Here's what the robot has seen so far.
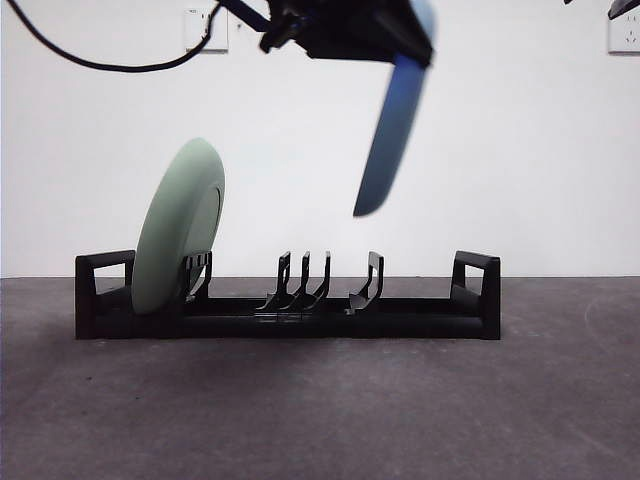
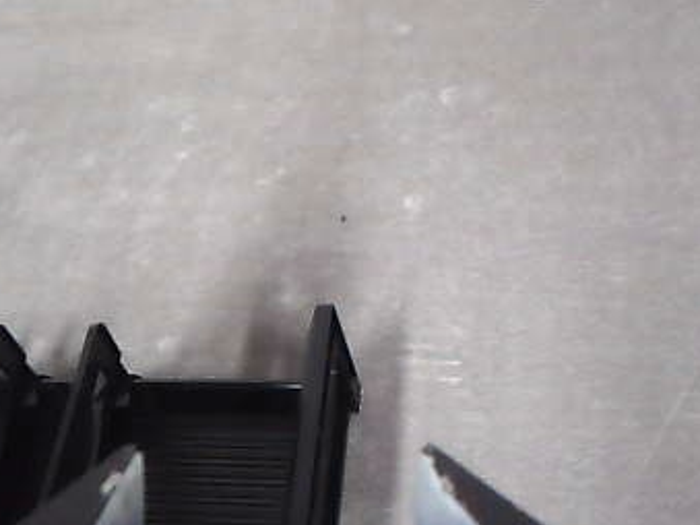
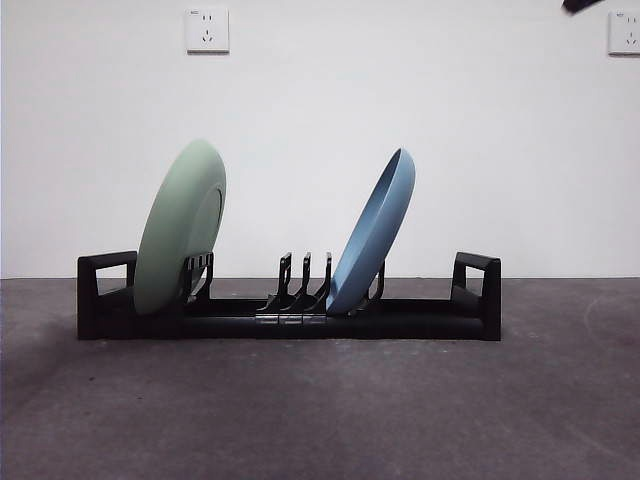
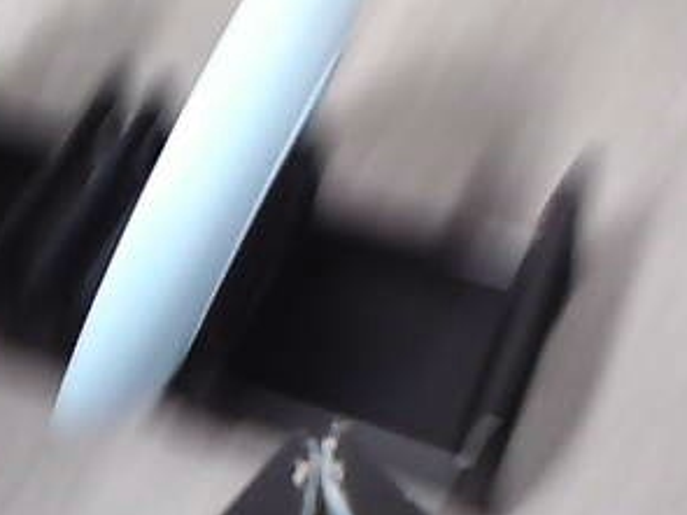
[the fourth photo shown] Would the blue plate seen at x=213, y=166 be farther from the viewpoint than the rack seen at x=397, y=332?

No

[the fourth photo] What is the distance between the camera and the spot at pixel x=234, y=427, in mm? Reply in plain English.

Relative to the camera, the spot at pixel x=234, y=427 sits at a depth of 429 mm.

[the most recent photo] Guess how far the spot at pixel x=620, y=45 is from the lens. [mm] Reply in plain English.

From the lens, the spot at pixel x=620, y=45 is about 529 mm away.

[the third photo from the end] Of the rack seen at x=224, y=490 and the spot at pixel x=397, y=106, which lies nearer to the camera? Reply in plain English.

Weighing the rack seen at x=224, y=490 against the spot at pixel x=397, y=106 for camera distance, the nearer is the rack seen at x=224, y=490.

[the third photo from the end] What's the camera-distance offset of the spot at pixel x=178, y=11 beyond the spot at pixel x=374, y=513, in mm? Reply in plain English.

The distance from the camera to the spot at pixel x=178, y=11 exceeds that to the spot at pixel x=374, y=513 by 249 mm.

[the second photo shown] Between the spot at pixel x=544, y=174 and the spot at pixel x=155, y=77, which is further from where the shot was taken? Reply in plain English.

Between the spot at pixel x=155, y=77 and the spot at pixel x=544, y=174, the greater distance from the camera belongs to the spot at pixel x=155, y=77.

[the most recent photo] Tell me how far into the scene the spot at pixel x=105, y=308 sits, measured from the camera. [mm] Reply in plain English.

Along the camera's viewing axis, the spot at pixel x=105, y=308 is 304 mm out.

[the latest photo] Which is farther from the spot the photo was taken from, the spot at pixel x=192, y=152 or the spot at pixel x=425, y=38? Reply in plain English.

Between the spot at pixel x=192, y=152 and the spot at pixel x=425, y=38, the one lying at greater depth is the spot at pixel x=425, y=38.

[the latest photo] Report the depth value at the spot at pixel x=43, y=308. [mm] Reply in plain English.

The picture puts the spot at pixel x=43, y=308 at a depth of 419 mm.

